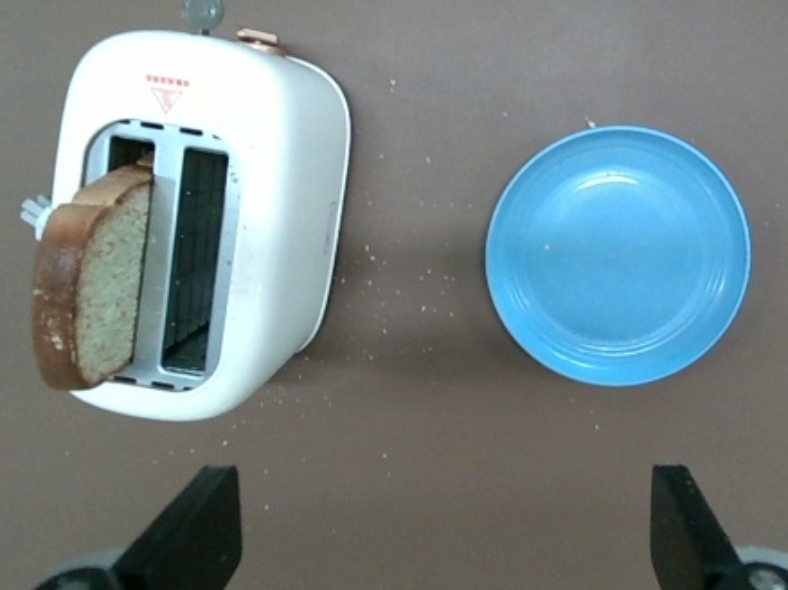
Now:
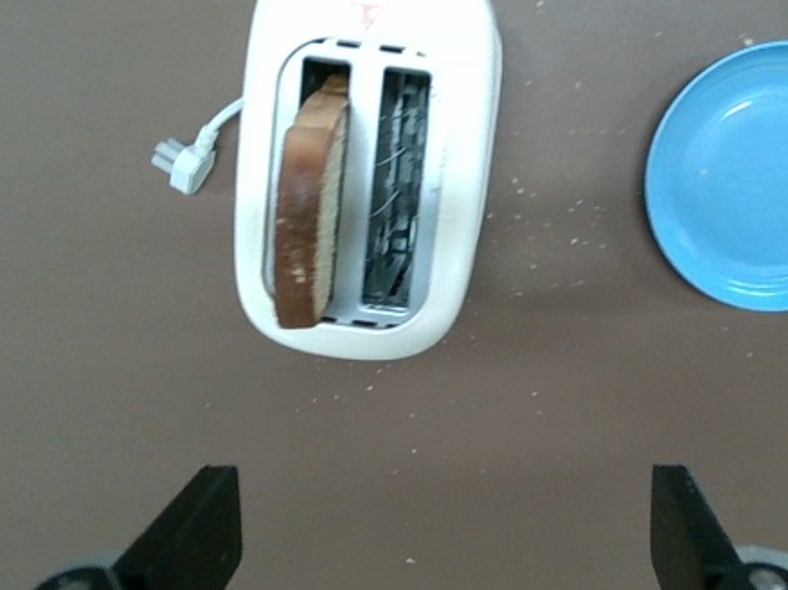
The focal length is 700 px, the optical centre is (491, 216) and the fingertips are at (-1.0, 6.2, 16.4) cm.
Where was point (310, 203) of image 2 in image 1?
[68, 276]
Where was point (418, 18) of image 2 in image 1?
[216, 104]
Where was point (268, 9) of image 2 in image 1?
[78, 92]
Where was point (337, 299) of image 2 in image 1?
[137, 361]
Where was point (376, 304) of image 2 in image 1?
[178, 367]
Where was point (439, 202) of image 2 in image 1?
[232, 274]
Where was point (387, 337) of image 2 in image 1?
[183, 399]
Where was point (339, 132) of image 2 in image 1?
[129, 206]
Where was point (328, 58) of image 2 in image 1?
[135, 136]
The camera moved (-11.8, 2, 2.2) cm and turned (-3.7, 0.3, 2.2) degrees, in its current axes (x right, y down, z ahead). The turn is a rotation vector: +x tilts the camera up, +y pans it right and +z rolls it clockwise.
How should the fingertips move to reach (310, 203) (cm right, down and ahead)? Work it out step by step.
Same point in image 1: (68, 276)
Lens distortion: small
With the camera's turn undone = (68, 276) rotated by (3.7, -0.3, -2.2) degrees = (67, 247)
Disparity in x = 67 − 310 = -243 px
Pixels from centre = 67 − 491 = -424 px
Depth = (focal length × move right − pixels from centre × move ahead) ÷ disparity = (700 × (-11.8) − (-424) × 2.2) ÷ (-243) = (-8260 − (-932.8)) ÷ (-243) = -7327.2 ÷ (-243) = 30.2 cm
Right of the camera = (x − centre x) × depth ÷ focal length = (310 − 491) × 30.2 ÷ 700 = -7.8 cm
Down from the camera = (y − centre y) × depth ÷ focal length = (203 − 216) × 30.2 ÷ 700 = -0.6 cm
From the fingertips = (right, down, depth) − fingertips = (-7.8, -0.6, 30.2) − (-1.0, 6.2, 16.4) = (-6.8, -6.8, 13.8) cm
Would the fingertips close on that exact spot? no
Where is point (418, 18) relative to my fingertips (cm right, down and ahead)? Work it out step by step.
Same point in image 1: (216, 104)
Lens distortion: small
With the camera's turn undone = (216, 104) rotated by (3.7, -0.3, -2.2) degrees = (203, 68)
Disparity in x = 203 − 418 = -215 px
Pixels from centre = 203 − 491 = -288 px
Depth = (focal length × move right − pixels from centre × move ahead) ÷ disparity = (700 × (-11.8) − (-288) × 2.2) ÷ (-215) = (-8260 − (-633.6)) ÷ (-215) = -7626.4 ÷ (-215) = 35.5 cm
Right of the camera = (x − centre x) × depth ÷ focal length = (418 − 491) × 35.5 ÷ 700 = -3.7 cm
Down from the camera = (y − centre y) × depth ÷ focal length = (18 − 216) × 35.5 ÷ 700 = -10.0 cm
From the fingertips = (right, down, depth) − fingertips = (-3.7, -10.0, 35.5) − (-1.0, 6.2, 16.4) = (-2.7, -16.2, 19.1) cm
Would the fingertips close on that exact spot? no
